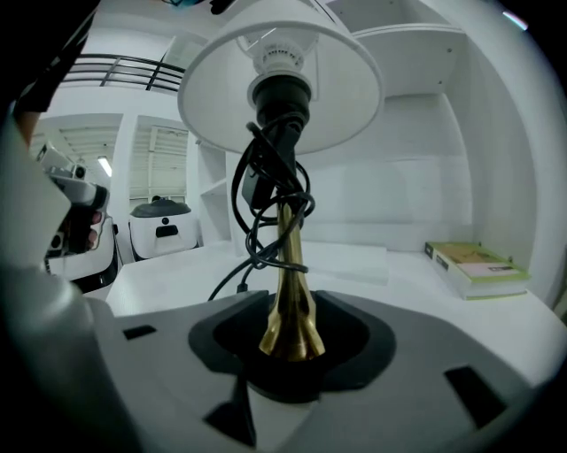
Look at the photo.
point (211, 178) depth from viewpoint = 57.7 cm
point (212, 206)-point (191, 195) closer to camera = Point (212, 206)
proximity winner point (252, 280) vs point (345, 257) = Point (252, 280)
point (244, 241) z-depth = 42.6 cm
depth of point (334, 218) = 44.6 cm
